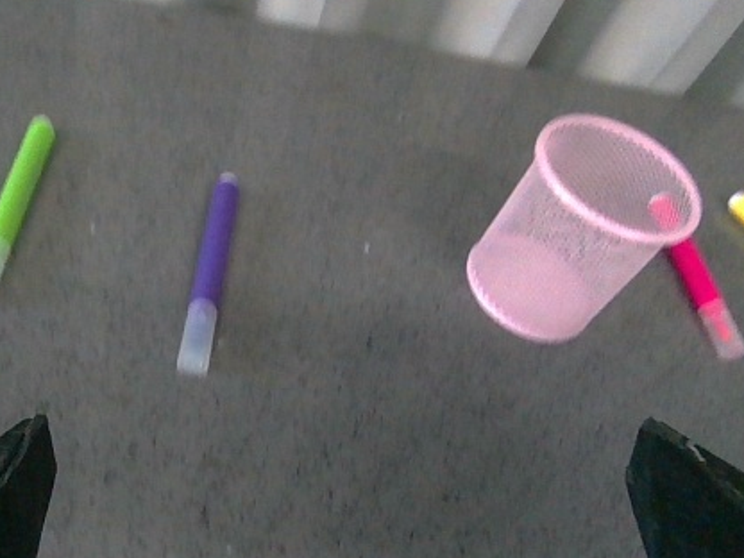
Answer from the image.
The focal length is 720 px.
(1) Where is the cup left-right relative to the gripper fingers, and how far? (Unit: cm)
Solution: right: 14.3
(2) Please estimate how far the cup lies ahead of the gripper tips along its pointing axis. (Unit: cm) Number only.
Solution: 24.0
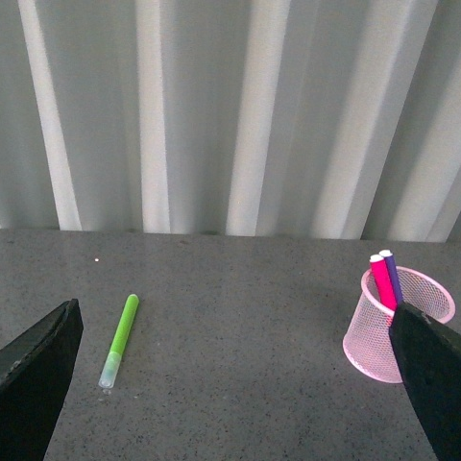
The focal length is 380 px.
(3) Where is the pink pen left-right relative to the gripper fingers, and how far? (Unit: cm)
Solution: right: 17.4
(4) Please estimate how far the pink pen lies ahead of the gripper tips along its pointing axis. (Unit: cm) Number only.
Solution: 24.3
